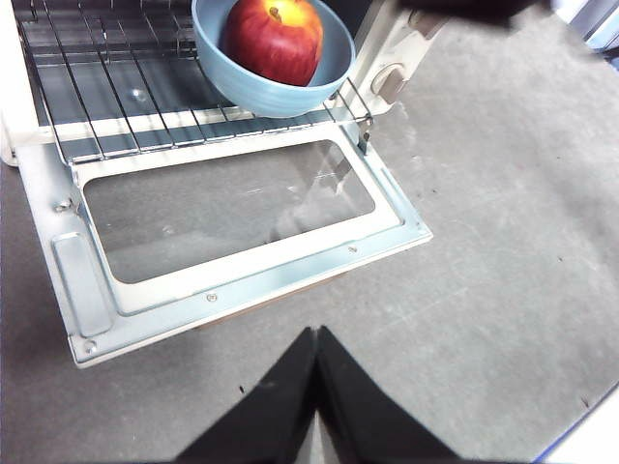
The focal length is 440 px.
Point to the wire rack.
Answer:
[107,87]

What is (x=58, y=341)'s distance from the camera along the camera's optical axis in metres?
0.291

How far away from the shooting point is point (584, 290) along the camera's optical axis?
0.502 meters

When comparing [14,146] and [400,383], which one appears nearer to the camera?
[14,146]

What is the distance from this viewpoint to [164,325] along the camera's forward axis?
27.5 centimetres

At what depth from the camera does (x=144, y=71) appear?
1.266ft

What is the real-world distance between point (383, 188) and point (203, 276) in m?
0.211

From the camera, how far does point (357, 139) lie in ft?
1.561

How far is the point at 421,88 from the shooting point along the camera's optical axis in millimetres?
605

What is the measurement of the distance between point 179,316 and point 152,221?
111mm

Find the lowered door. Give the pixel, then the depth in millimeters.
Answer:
(291, 272), 328 millimeters

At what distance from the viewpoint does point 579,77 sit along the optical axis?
0.811 metres

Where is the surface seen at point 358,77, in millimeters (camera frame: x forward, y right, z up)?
(424, 40, 150)

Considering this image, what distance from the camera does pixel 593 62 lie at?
87.7 cm

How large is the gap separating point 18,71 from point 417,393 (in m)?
0.358

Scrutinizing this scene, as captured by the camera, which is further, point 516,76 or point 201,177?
point 516,76

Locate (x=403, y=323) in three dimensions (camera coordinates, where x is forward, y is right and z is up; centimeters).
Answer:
(39.3, 7.8, -8.1)

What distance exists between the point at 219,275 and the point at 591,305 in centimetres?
42.1

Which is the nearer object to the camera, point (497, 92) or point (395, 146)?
point (395, 146)

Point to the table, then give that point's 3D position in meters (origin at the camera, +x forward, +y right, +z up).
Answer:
[503,272], at (0.472, 0.200, -0.042)
